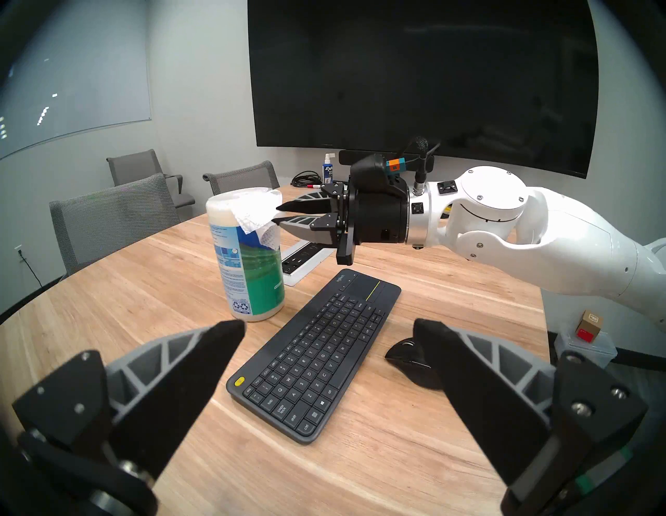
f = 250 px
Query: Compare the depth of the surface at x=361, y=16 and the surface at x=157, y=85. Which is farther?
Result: the surface at x=157, y=85
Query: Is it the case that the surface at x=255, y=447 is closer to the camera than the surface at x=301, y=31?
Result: yep
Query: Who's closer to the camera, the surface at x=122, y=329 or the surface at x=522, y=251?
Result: the surface at x=522, y=251
